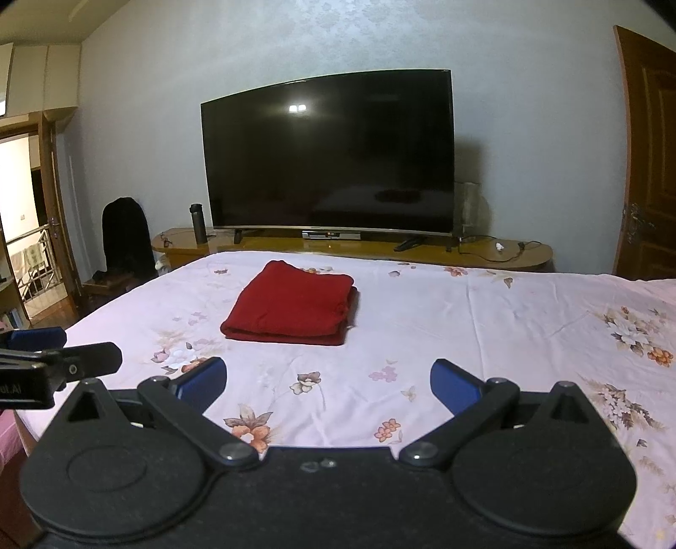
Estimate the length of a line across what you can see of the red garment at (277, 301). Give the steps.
Actual span: about 21.5 cm
Opposite edges: (237, 299), (350, 305)
Apparent span = sqrt((350 - 237)^2 + (305 - 299)^2) = 113 px
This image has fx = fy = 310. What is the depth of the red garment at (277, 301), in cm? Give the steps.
Depth = focal length * actual span / apparent span = 310 * 21.5 / 113 = 59.0 cm
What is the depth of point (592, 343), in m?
0.43
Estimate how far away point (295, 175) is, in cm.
130.8
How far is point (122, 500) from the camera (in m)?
0.04
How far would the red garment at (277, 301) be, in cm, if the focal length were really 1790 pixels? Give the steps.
Depth = focal length * actual span / apparent span = 1790 * 21.5 / 113 = 340.6 cm
